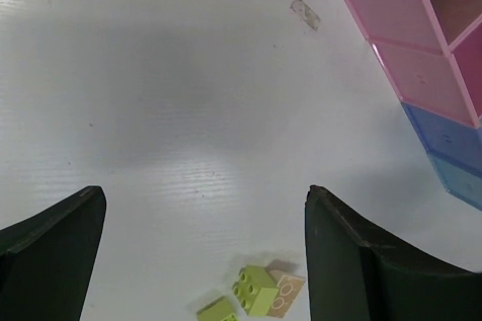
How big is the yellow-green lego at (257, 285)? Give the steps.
Real span ≈ 3.9 cm
Edges: (245, 310), (265, 270)
Span in the image = sqrt((265 - 245)^2 + (310 - 270)^2) = 45 px
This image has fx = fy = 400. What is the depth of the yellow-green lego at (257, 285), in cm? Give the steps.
Distance = focal length * real span / span in the image = 400 * 3.9 / 45 = 34.7 cm
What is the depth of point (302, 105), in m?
0.317
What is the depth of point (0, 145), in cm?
24.6
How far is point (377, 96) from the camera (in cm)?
34.2
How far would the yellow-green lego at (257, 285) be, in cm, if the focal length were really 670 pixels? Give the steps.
Distance = focal length * real span / span in the image = 670 * 3.9 / 45 = 58.1 cm
